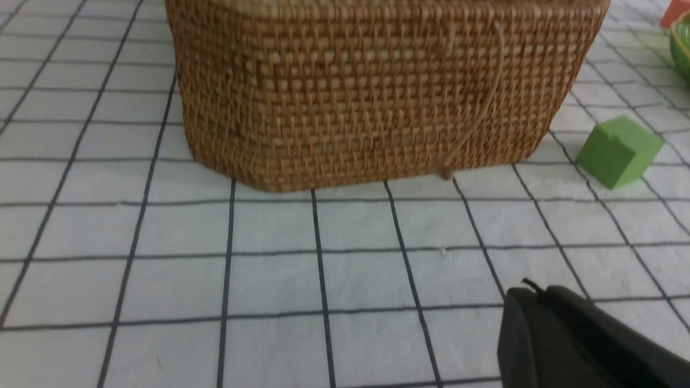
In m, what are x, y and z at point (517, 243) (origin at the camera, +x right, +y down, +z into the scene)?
(0.098, 0.025, 0.281)

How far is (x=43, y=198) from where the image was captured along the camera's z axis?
26.1cm

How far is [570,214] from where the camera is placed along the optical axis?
305 mm

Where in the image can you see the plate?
(680,48)

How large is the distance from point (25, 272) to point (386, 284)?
0.171m

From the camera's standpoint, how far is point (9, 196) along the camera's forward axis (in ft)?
0.849

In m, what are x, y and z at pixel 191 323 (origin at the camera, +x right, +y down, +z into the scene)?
(-0.070, 0.056, 0.220)

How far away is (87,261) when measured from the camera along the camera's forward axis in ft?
0.775

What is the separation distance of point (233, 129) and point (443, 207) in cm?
13.1

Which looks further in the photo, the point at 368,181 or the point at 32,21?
the point at 32,21

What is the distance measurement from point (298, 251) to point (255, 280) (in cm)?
2.9

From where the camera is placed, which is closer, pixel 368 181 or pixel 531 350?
pixel 531 350

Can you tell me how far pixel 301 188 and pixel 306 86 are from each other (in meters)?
0.067

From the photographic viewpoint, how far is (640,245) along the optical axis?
0.294 meters

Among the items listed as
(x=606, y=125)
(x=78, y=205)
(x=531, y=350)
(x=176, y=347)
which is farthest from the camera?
(x=606, y=125)

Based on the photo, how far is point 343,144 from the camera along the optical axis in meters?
0.273

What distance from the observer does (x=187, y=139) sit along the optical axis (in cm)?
29.2

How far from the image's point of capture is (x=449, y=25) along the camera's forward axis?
0.790 feet
